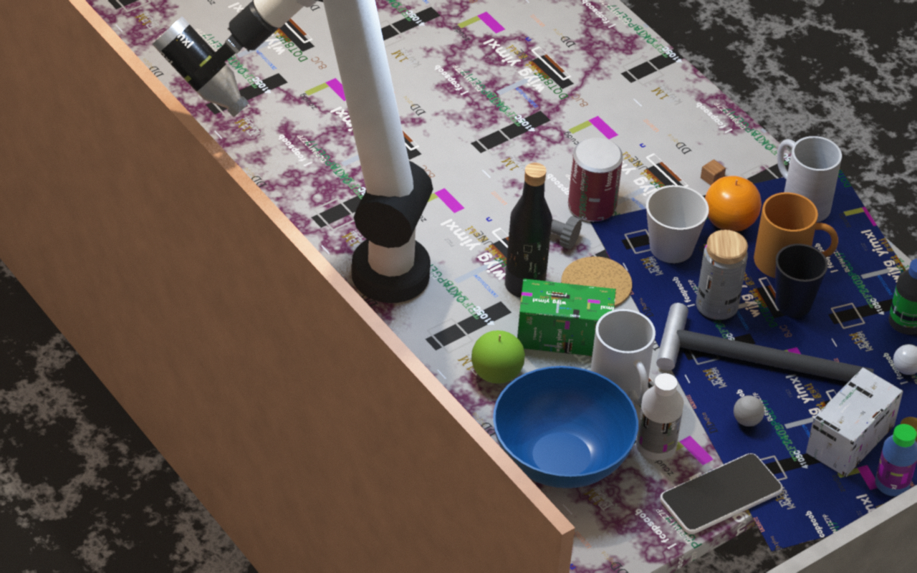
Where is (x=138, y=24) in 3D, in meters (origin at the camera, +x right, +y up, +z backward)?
(-0.509, 0.417, -4.339)

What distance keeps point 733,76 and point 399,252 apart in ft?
5.00

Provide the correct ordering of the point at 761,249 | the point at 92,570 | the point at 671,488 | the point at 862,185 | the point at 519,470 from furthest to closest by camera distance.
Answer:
the point at 862,185
the point at 92,570
the point at 761,249
the point at 671,488
the point at 519,470

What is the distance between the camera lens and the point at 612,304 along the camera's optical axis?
385.9 cm

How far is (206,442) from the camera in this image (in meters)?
4.33

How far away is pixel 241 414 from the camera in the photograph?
4148 millimetres

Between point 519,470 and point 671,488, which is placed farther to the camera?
point 671,488

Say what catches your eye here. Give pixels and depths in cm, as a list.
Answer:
- mug (812,170): 402.1 cm
- bottle (660,419): 370.3 cm

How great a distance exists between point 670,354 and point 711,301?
0.11 meters

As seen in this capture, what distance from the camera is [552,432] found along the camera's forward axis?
378.5 cm

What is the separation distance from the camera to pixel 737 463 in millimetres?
3755

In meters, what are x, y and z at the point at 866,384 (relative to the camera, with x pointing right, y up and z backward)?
(0.565, -0.136, -3.777)

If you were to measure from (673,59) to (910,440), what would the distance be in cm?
92.1

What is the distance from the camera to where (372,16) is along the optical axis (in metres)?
3.63

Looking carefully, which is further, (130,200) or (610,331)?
(130,200)

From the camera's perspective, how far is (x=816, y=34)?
17.540 ft

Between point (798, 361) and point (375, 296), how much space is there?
61.3 centimetres

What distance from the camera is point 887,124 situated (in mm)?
5176
